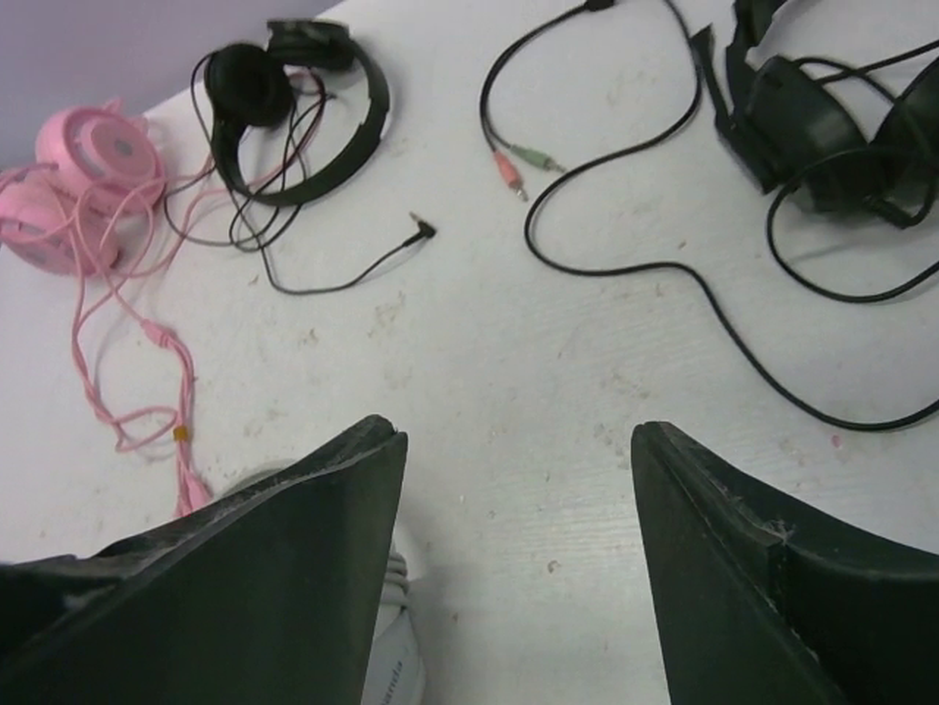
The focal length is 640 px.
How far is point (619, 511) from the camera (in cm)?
31.7
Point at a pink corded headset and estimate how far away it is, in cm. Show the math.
Pixel: (53, 206)
Opposite edges: (44, 123), (121, 451)
Apparent size = sqrt((121 - 44)^2 + (451 - 123)^2) = 337 px
True size ≈ 29.3 cm
Depth = focal length * true size / apparent size = 640 * 29.3 / 337 = 55.6 cm
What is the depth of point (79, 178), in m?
0.548
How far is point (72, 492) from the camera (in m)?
0.532
